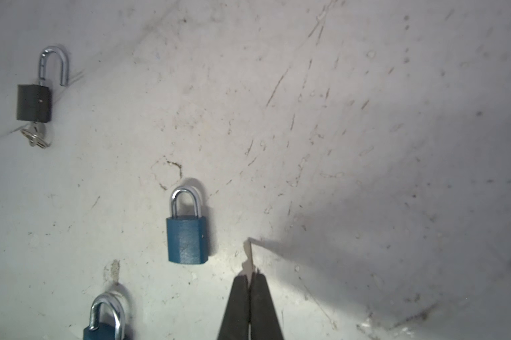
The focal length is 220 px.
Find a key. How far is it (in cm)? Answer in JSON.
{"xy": [248, 254], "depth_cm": 12.6}
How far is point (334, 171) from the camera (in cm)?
10.9
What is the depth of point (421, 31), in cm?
9.5
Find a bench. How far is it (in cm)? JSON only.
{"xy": [381, 138], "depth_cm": 10.1}
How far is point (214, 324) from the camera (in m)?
0.135
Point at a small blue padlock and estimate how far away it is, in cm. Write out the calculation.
Position in the image: (187, 238)
Endpoints: (166, 226), (207, 224)
Apparent span = sqrt((207 - 166)^2 + (226 - 224)^2) = 41 px
True span ≈ 2.5 cm
Depth = focal length * true span / apparent span = 220 * 2.5 / 41 = 13.4 cm
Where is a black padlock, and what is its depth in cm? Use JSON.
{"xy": [34, 103], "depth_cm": 18.4}
